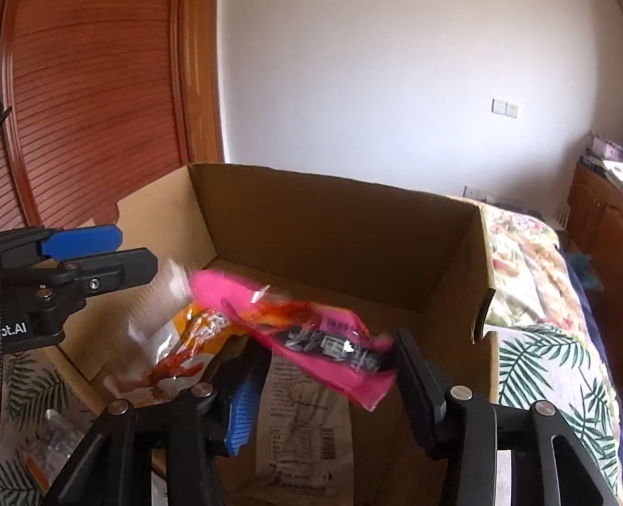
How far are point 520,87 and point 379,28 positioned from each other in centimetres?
89.4

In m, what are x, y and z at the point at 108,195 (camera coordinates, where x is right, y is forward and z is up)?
(-0.667, 0.793, 0.189)

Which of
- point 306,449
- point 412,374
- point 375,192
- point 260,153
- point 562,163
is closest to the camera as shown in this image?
point 412,374

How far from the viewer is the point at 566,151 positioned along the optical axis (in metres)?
1.25

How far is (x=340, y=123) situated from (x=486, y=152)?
940 mm

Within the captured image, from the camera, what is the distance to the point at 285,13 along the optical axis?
1435 millimetres

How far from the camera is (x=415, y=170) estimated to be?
1756mm

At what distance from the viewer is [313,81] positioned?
1659mm

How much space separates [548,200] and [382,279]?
194.3 cm

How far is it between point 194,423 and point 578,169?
213.3 centimetres

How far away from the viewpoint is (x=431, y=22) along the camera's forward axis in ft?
3.95

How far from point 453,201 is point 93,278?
0.24 meters

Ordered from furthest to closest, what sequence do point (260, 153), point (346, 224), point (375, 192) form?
point (260, 153) > point (346, 224) > point (375, 192)

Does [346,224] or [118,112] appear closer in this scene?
[346,224]

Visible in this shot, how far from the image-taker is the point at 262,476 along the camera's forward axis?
14.8 cm

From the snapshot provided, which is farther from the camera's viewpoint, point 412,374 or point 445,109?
point 445,109

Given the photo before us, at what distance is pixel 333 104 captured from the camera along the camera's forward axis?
170.6 centimetres

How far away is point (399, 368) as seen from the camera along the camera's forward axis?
0.308 ft

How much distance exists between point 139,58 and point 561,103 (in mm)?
2122

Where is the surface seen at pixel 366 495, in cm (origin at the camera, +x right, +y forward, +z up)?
(3.2, 13.8, -15.2)

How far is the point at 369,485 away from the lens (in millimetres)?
143

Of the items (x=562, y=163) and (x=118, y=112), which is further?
(x=562, y=163)

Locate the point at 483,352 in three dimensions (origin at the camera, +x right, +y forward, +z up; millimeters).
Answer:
(70, 103, -41)
